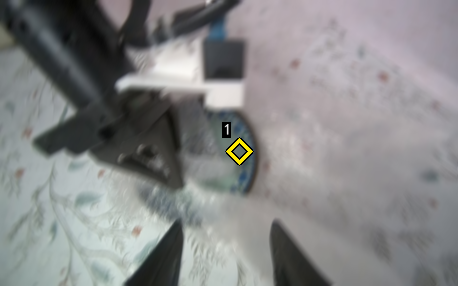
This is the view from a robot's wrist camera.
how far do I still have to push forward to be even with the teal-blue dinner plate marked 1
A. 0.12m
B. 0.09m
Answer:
A
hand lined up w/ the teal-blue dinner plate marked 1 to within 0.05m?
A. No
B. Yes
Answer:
B
